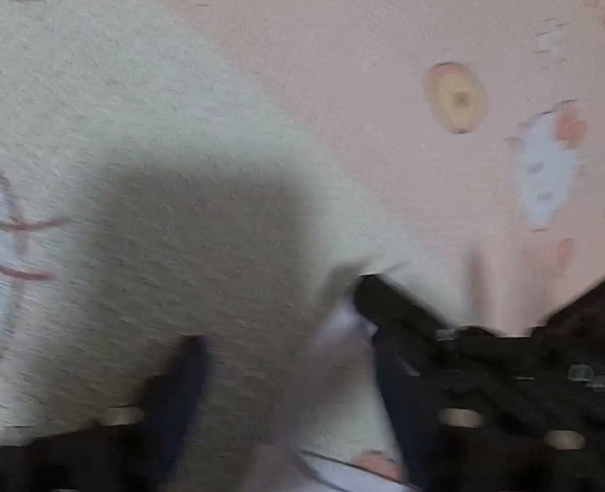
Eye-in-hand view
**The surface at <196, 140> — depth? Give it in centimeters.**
Roughly 13.1 cm.

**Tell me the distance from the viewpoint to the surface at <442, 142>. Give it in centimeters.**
That's 27.7 cm.

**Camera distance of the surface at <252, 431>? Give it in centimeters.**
It's roughly 11.3 cm from the lens.

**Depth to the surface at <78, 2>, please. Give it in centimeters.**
Somewhere near 10.8 cm.

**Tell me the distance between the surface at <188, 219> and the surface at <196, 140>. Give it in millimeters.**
32 mm or so.

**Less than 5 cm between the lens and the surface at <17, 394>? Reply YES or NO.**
NO

